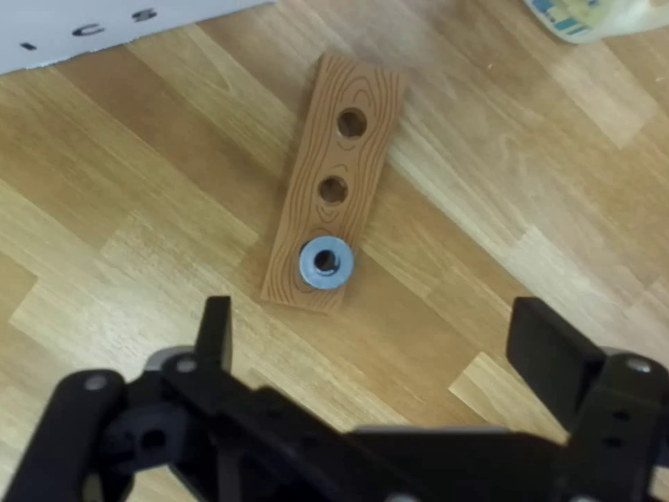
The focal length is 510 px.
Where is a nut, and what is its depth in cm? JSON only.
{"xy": [311, 265], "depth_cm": 24.1}
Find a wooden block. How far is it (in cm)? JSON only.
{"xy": [343, 157], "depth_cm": 23.4}
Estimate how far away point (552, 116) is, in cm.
24.6
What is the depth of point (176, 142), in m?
0.231
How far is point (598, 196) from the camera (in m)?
0.257
